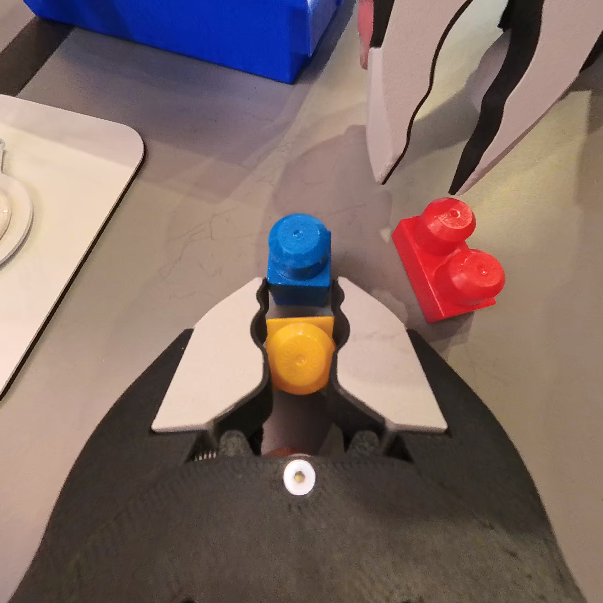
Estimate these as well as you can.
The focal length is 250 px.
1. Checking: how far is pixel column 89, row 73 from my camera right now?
0.220 meters
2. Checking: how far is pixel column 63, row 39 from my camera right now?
0.233 meters
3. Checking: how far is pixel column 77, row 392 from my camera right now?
0.147 meters
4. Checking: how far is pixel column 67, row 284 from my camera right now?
0.166 meters
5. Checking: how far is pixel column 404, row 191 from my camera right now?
0.180 meters
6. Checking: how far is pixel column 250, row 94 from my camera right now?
0.209 meters
